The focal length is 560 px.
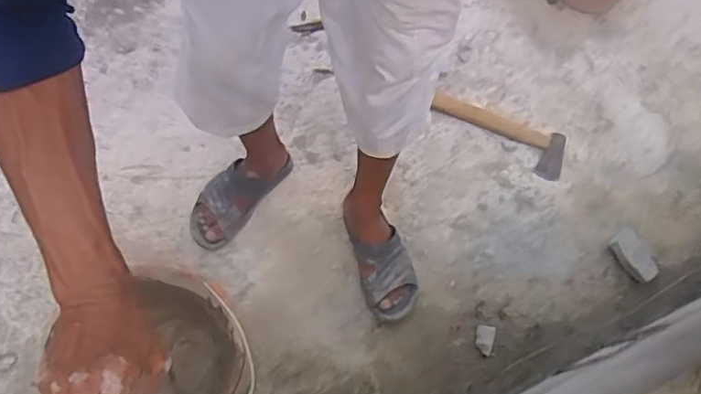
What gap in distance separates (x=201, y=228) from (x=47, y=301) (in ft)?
1.02

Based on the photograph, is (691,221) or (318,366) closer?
(318,366)

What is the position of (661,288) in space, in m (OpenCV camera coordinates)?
(0.653, 0.192, 1.185)

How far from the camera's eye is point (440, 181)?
4.112 feet

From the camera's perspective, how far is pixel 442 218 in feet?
3.97

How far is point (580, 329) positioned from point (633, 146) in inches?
19.79

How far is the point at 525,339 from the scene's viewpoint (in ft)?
3.66

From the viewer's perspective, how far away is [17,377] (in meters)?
0.97

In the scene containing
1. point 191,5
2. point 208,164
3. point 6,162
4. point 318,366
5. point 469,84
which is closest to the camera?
point 6,162

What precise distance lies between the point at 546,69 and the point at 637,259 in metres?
0.55

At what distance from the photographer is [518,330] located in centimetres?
112.4

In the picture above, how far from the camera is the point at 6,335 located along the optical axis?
100.1 cm

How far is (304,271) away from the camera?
1110 mm

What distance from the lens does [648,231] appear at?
1.25 m

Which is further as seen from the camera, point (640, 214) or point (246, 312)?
point (640, 214)

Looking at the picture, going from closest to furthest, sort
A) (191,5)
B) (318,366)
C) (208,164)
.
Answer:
1. (191,5)
2. (318,366)
3. (208,164)

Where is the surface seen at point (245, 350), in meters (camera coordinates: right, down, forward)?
(-0.158, 0.231, 0.843)

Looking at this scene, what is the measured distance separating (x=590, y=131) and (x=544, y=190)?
0.24 meters

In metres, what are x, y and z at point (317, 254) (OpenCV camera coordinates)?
(-0.068, 0.117, 1.132)

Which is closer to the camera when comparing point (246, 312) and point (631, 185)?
point (246, 312)

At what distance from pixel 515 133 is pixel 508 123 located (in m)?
0.03

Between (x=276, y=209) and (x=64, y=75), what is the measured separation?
773 mm

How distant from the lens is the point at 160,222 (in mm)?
1125
